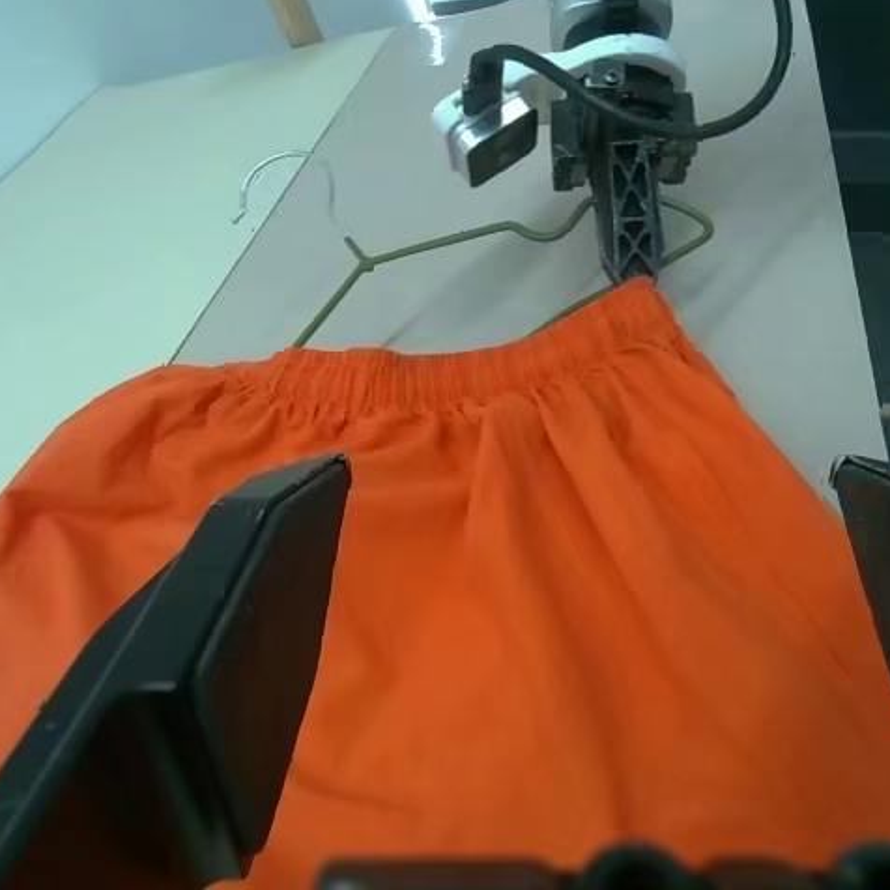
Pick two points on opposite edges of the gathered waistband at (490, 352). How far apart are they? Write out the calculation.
Physical size ≈ 18.4 cm
Opposite edges: (273, 397), (672, 316)
Size in the image = √((672 − 273)² + (397 − 316)²) = 407 px
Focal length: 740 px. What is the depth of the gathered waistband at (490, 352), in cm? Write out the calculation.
Depth = focal length × physical size ÷ size in the image = 740 × 18.4 ÷ 407 = 33.5 cm
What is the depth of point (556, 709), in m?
0.236
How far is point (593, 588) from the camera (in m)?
0.254
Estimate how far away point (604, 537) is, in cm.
26.2
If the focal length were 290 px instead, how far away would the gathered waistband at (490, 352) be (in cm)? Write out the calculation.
Depth = focal length × physical size ÷ size in the image = 290 × 18.4 ÷ 407 = 13.1 cm
